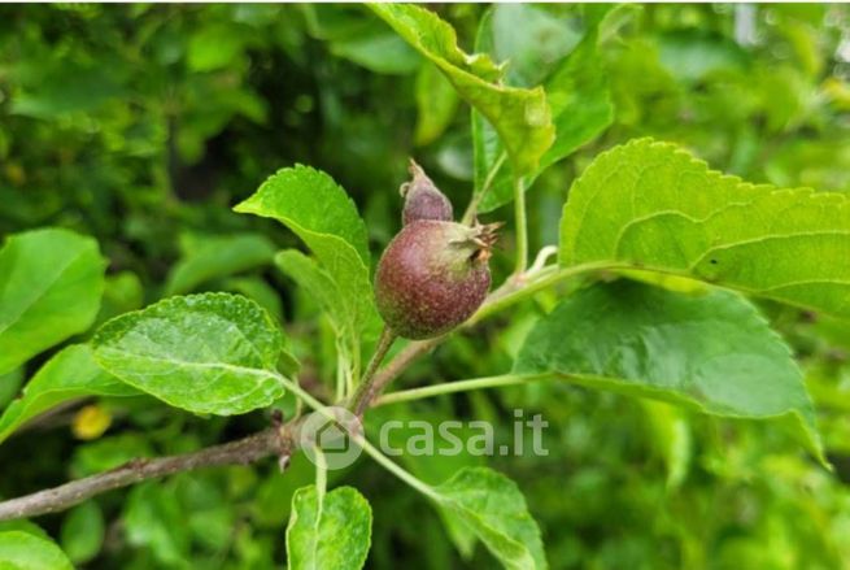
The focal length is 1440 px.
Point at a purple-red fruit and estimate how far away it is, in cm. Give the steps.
Position in the image: (434, 277)
Opposite edges: (387, 325), (496, 223)
Size in pixels = √((496 - 387)² + (325 - 223)²) = 149 px
Actual size ≈ 2.3 cm
Distance = focal length · actual size / size in pixels = 1440 · 2.3 / 149 = 22.2 cm
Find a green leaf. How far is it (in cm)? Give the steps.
Position in the image: (672, 353)
Opposite edges: (540, 322), (802, 382)
Size in pixels = √((802 - 540)² + (382 - 322)²) = 269 px
Actual size ≈ 5.2 cm
Distance = focal length · actual size / size in pixels = 1440 · 5.2 / 269 = 27.8 cm
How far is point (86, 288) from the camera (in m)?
0.28
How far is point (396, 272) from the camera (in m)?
0.23
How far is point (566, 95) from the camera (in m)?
0.30
